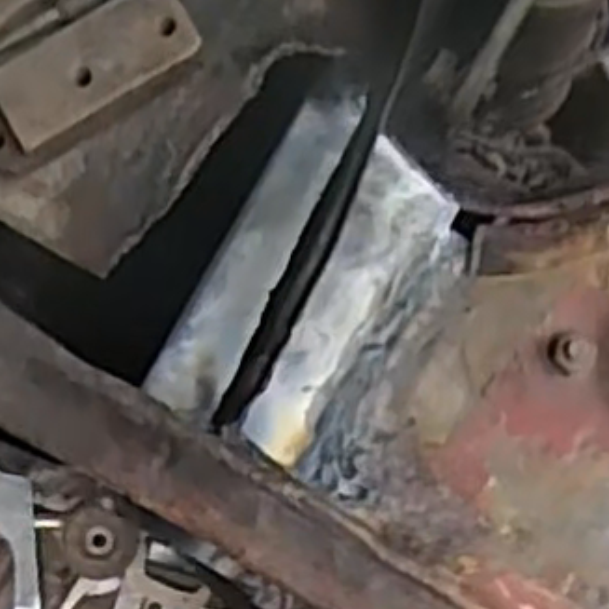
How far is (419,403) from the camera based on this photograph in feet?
1.51

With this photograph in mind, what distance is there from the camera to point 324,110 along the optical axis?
49.8cm

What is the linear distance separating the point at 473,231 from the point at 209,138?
0.12 m

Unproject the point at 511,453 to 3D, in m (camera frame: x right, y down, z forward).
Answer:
(0.074, 0.053, 0.448)

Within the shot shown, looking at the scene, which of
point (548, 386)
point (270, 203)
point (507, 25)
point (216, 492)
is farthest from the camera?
point (507, 25)

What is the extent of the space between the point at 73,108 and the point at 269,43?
0.09m

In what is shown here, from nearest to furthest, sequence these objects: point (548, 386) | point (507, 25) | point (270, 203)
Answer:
point (548, 386)
point (270, 203)
point (507, 25)

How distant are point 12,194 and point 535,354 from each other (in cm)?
23.1

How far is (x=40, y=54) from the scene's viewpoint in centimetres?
51.6

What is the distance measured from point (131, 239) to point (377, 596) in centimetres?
18.7

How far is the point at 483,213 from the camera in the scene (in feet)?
1.60

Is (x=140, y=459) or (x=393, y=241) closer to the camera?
(x=140, y=459)

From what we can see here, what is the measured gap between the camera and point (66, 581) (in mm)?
1369

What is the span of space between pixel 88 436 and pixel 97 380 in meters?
0.02

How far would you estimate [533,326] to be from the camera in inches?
18.03

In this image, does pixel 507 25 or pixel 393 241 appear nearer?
pixel 393 241

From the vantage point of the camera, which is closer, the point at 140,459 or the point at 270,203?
the point at 140,459

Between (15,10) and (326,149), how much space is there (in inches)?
5.89

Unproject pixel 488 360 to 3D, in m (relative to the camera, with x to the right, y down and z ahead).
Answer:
(0.067, 0.020, 0.459)

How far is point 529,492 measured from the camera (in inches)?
17.52

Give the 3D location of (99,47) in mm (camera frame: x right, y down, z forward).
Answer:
(-83, -104, 512)

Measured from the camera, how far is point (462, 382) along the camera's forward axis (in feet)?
1.51

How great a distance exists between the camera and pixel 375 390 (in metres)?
0.47
